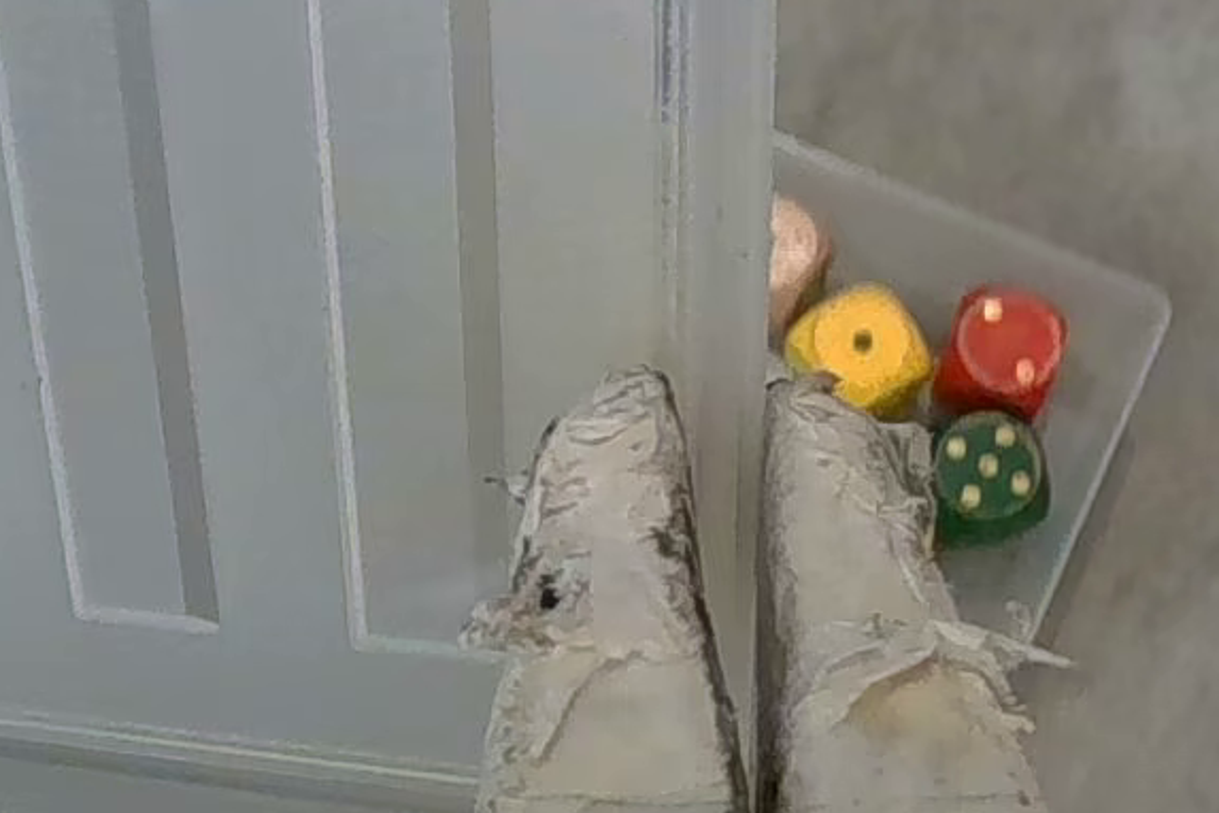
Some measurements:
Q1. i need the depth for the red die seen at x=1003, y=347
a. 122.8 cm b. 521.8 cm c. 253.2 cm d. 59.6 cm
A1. d

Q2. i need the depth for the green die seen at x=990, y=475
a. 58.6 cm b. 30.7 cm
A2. a

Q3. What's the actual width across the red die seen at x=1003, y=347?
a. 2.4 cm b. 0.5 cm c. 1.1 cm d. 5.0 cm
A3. d

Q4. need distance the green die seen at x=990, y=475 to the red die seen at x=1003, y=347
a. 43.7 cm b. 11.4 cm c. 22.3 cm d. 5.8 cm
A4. d

